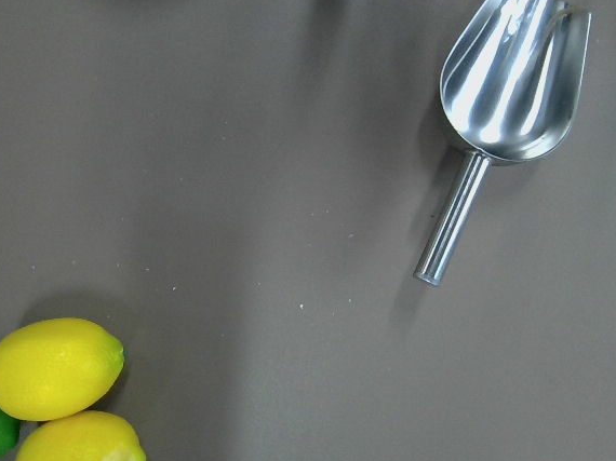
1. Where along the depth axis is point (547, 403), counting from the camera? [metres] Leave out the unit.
0.384
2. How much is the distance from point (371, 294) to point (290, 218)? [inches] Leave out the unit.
3.3
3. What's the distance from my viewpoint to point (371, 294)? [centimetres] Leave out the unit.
38.0
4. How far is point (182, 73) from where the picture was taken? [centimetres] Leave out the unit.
37.2
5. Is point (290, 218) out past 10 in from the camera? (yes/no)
yes
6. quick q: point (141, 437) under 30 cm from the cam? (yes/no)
no
